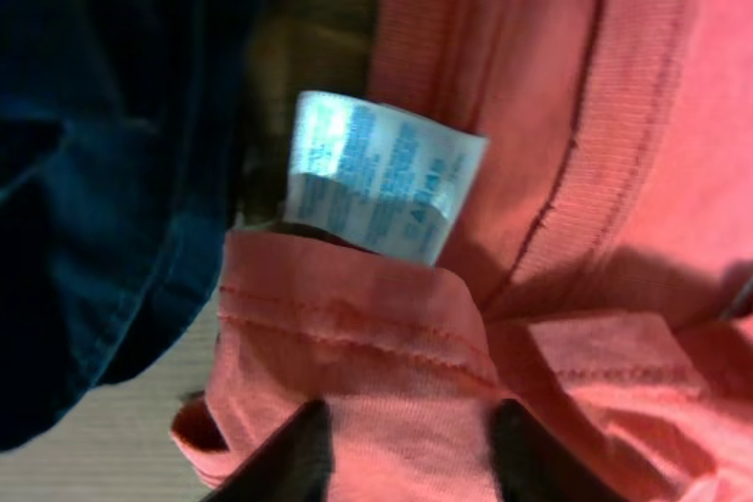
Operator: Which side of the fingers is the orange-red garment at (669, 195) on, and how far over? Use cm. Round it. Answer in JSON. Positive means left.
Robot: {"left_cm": -6}
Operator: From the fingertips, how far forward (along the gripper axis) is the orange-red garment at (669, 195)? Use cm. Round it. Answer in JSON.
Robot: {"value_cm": 3}
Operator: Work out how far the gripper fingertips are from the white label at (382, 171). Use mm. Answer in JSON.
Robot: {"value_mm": 52}
